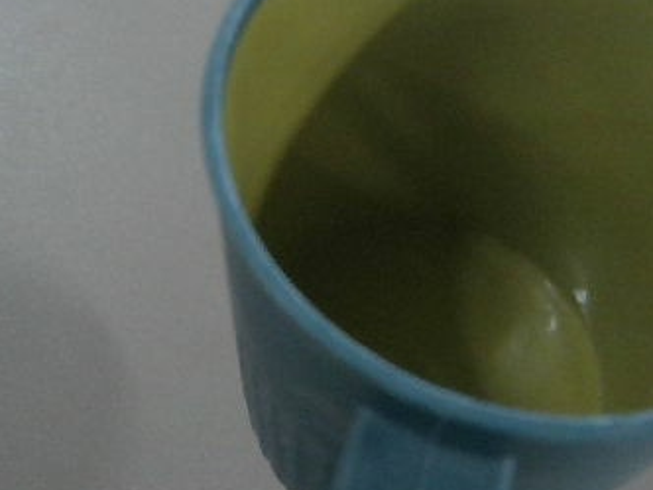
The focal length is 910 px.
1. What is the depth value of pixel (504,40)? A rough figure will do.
Approx. 6 in.
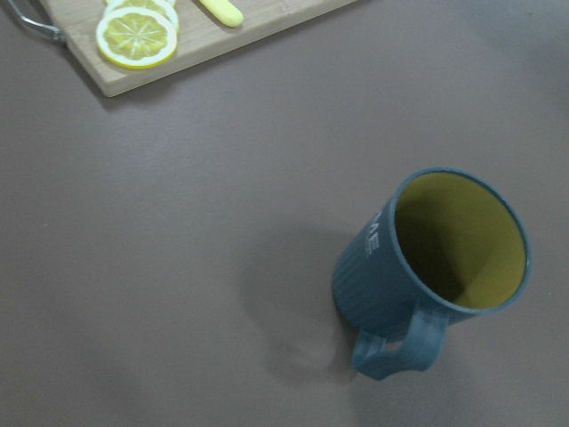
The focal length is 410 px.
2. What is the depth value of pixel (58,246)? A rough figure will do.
Approx. 10 in.
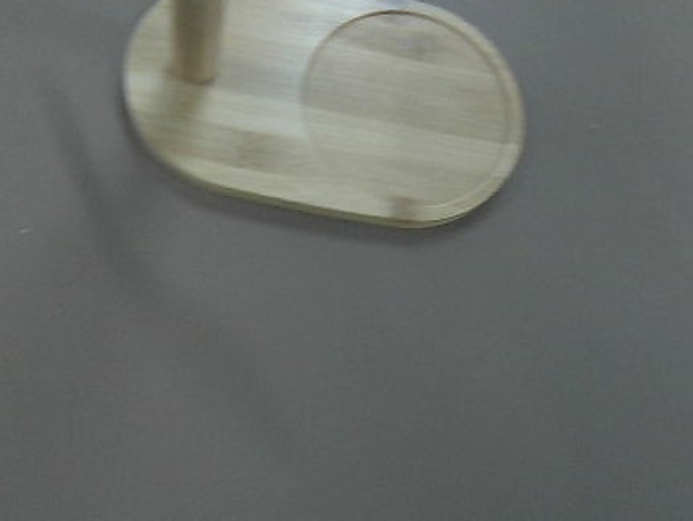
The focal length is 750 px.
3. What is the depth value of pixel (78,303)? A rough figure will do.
Approx. 14 in.
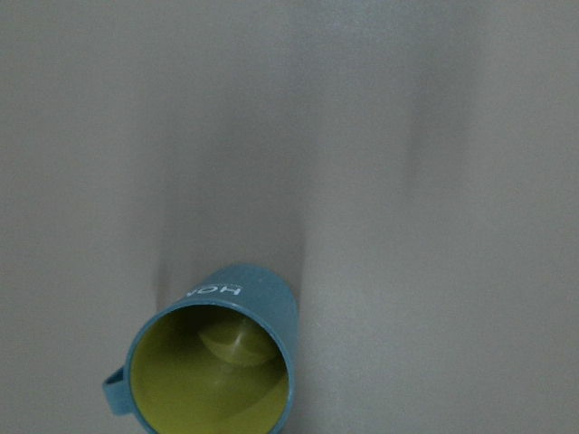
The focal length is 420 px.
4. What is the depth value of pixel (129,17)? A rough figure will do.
Approx. 11 in.
